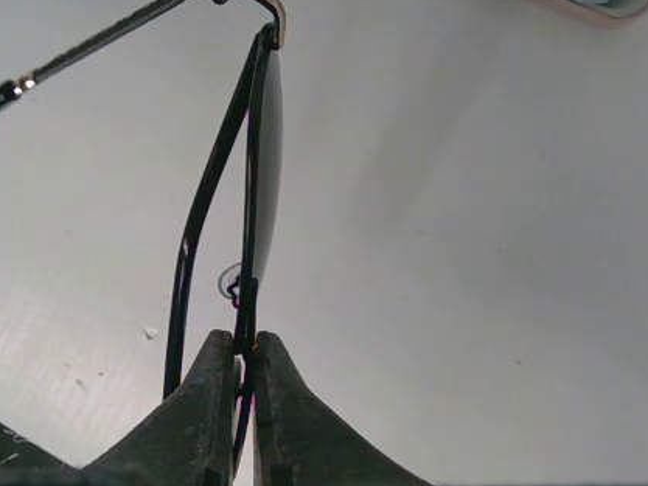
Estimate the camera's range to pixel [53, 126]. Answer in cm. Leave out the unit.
27.7
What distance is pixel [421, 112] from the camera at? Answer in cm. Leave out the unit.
27.8
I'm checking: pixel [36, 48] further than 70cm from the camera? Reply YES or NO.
NO
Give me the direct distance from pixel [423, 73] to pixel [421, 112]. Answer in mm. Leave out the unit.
16
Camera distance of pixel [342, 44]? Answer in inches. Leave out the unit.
10.9
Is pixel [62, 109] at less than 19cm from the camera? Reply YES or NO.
NO
